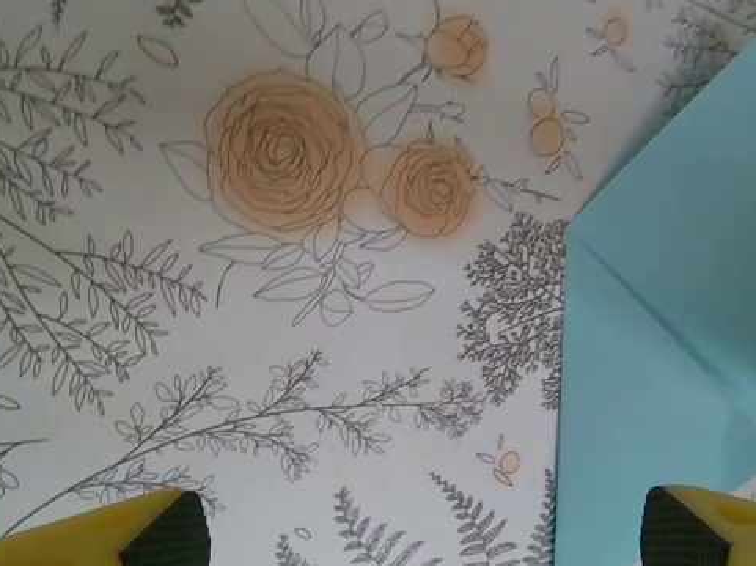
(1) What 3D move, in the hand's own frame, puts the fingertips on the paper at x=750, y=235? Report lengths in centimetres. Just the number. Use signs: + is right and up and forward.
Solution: [10.9, 0.1, 12.0]
